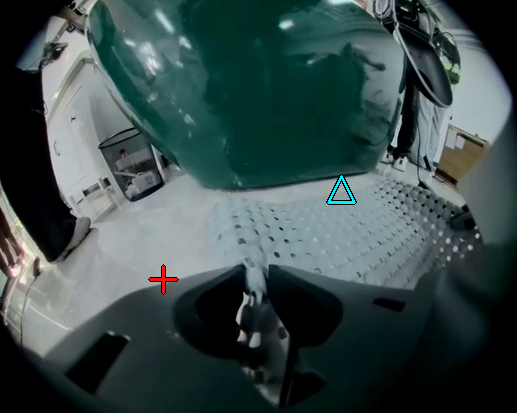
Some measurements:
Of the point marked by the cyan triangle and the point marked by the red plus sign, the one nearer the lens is the point marked by the red plus sign.
